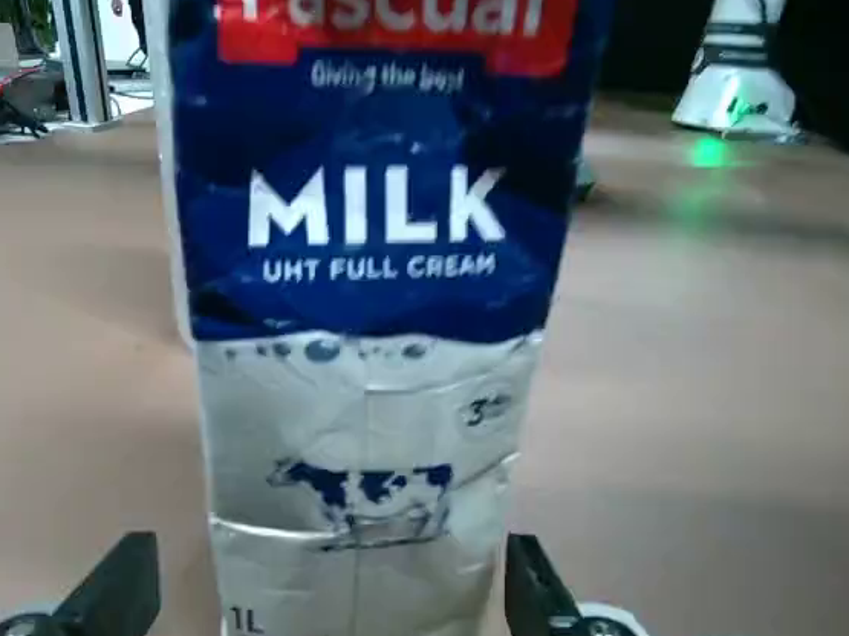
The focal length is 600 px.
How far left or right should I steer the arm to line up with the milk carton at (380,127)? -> right 0.4 in
